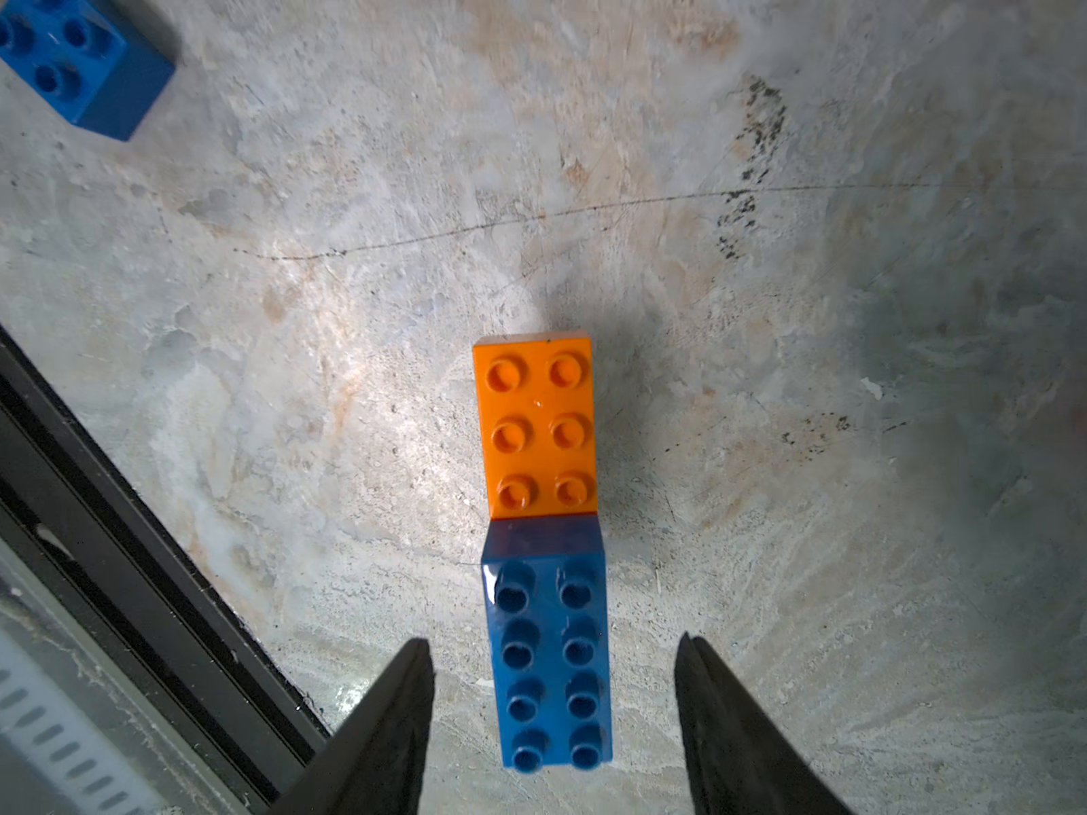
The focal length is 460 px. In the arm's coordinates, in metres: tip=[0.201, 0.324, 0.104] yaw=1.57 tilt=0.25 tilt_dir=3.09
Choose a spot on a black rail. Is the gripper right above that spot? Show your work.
Black rail: at (56, 452)
Spot straight below the gripper: (542, 597)
Offset right in the image ≈ -0.199 m
Offset up in the image ≈ 0.010 m
Image right, in the arm's axes = (cos(yaw), sin(yaw)) = (cos(1.57), sin(1.57)) = (0.001, 1.000)
Image up, in the arm's axes = (-sin(yaw), cos(yaw)) = (-1.000, 0.001)
Move = offset right × image right + offset up × image up = -0.199 × (0.001, 1.000) + 0.010 × (-1.000, 0.001) = (-0.010, -0.199) m
Target = tip + move = (0.201, 0.324) + (-0.010, -0.199) = (0.191, 0.125) m
Distance to move = √((-0.010)² + (-0.199)²) = 0.199 m
Lined up (within 0.02 m)? 0.199 ≥ 0.02, so no
